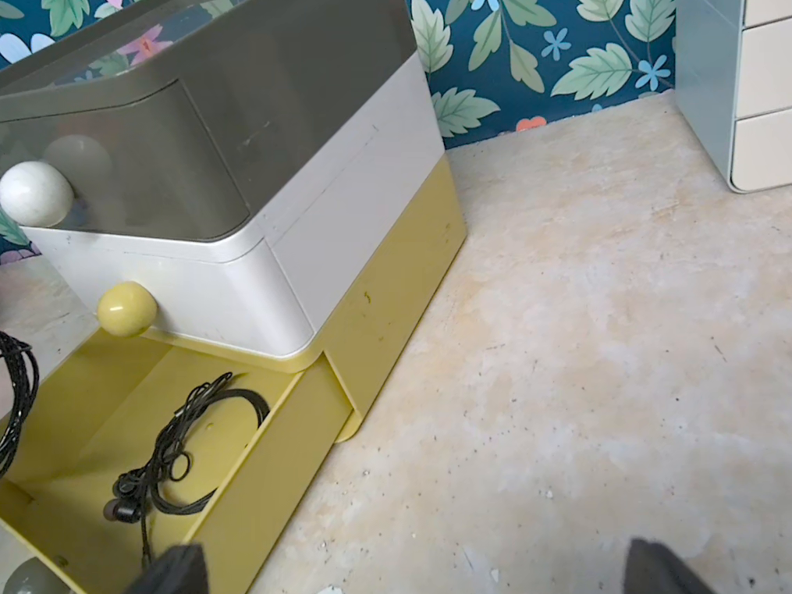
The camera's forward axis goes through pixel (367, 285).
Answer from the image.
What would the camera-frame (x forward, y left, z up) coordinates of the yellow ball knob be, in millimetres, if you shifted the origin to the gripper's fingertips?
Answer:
(184, 145, 34)
